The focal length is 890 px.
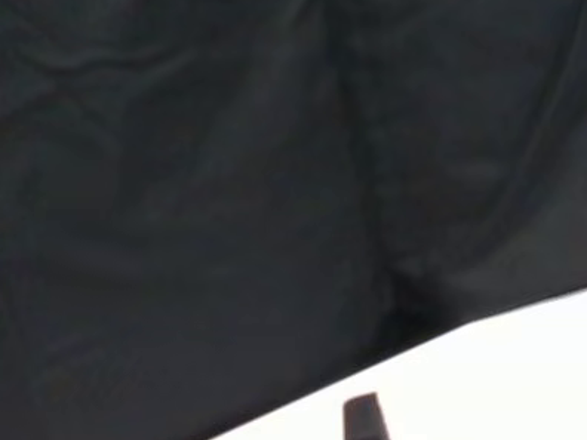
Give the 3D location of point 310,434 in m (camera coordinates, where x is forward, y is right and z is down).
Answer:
(0.397, 0.008, 0.095)

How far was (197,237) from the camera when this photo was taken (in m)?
0.384

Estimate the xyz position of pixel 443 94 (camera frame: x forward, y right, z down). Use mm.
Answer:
(414, 70, -59)

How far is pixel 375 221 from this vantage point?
0.438 metres

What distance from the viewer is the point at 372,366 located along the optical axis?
0.454m

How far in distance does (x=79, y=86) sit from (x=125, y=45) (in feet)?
0.078

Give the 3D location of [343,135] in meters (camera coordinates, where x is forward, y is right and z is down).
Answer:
(0.412, 0.023, -0.039)

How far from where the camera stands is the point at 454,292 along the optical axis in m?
0.452

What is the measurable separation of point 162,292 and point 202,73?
0.095 m

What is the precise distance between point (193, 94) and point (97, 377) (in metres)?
0.127

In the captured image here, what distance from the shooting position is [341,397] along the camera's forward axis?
1.376ft

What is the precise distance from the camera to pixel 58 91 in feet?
1.109

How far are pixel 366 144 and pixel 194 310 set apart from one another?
11.3cm

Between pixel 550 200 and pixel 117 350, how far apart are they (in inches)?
8.64

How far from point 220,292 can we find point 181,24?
0.118 m

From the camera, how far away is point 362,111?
41.7cm

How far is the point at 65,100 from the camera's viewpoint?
1.117ft

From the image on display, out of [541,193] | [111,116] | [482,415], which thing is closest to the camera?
[111,116]

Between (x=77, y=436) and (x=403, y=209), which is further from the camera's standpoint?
(x=403, y=209)

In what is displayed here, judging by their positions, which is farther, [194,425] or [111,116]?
[194,425]

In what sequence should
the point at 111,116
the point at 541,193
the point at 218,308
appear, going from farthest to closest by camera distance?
the point at 541,193 → the point at 218,308 → the point at 111,116

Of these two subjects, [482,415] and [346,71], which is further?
[346,71]

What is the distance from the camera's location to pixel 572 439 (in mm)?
342
